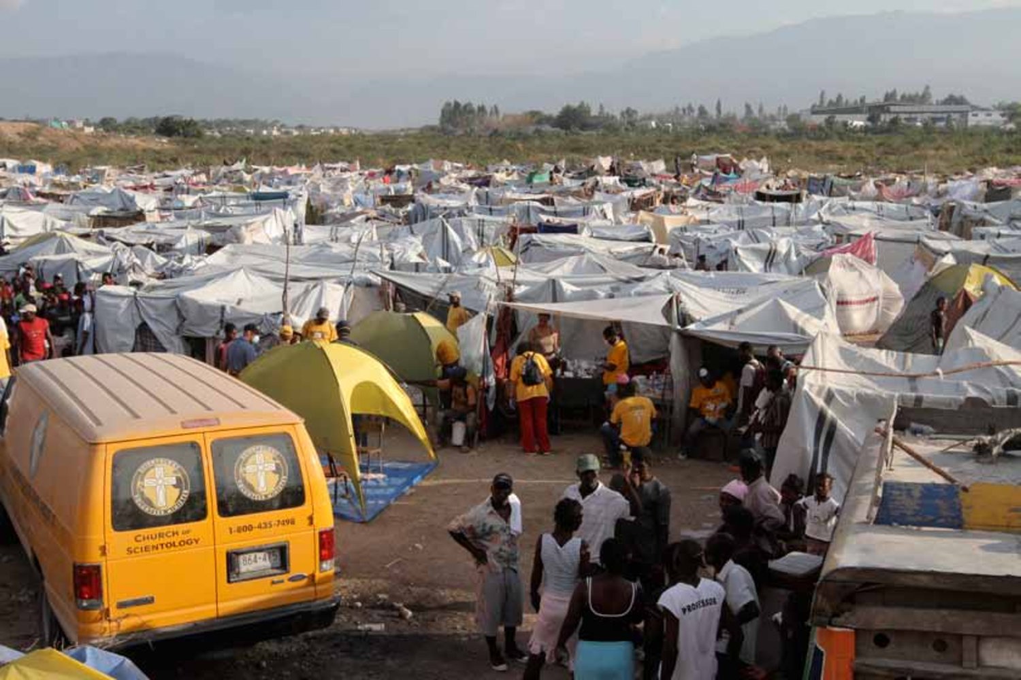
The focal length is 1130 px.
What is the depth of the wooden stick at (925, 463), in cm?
549.6
